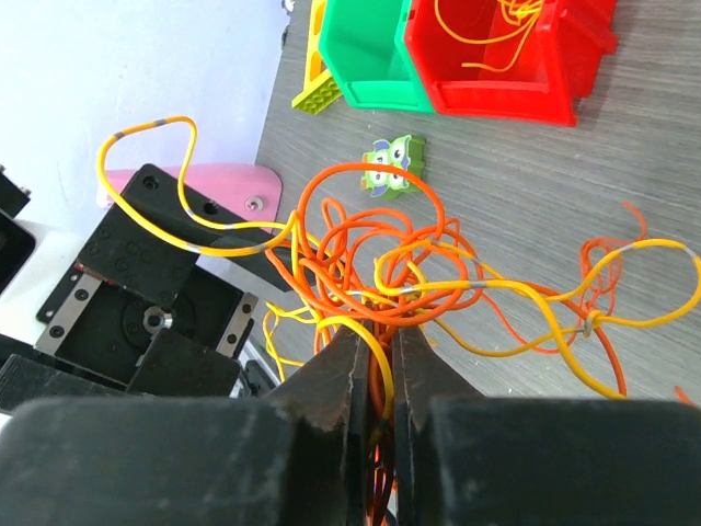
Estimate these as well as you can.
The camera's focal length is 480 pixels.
Does the spot at pixel x=238, y=178 lie beyond 0.36 m of the camera? (yes/no) Yes.
Does the spot at pixel x=517, y=426 lie beyond 0.015 m of the camera? (yes/no) Yes.
Does the spot at pixel x=542, y=194 lie beyond 0.21 m of the camera? (yes/no) Yes.
Does the spot at pixel x=139, y=202 lie beyond 0.36 m of the camera? (yes/no) No.
Does the spot at pixel x=638, y=282 lie beyond 0.1 m of the camera? (yes/no) Yes.
Does the spot at pixel x=26, y=379 lie beyond 0.13 m of the camera? (yes/no) Yes.
what is distance of the spot at pixel x=279, y=285 to the camera
Measure in meters. 0.27 m.
How much is the distance from the spot at pixel x=638, y=282 to the spot at pixel x=26, y=379 (meters)? 0.32 m.
